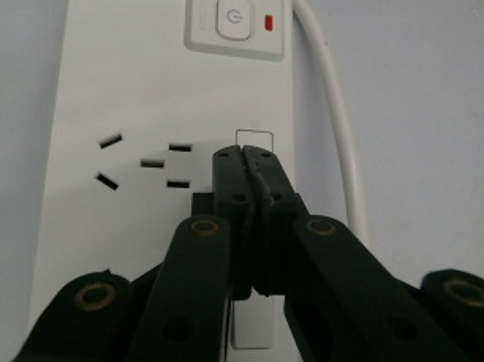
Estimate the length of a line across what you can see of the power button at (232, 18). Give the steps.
Physical size ≈ 1.3 cm
Edge pixels: (217, 18), (250, 18)
Size in pixels = 250 - 217 = 33 px
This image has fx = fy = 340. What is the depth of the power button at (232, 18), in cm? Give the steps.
Distance = focal length * physical size / size in pixels = 340 * 1.3 / 33 = 13.4 cm
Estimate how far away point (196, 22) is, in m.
0.127
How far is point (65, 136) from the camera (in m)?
0.113
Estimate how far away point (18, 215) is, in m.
0.128
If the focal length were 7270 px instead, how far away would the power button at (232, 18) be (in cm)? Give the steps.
Distance = focal length * physical size / size in pixels = 7270 * 1.3 / 33 = 286.4 cm
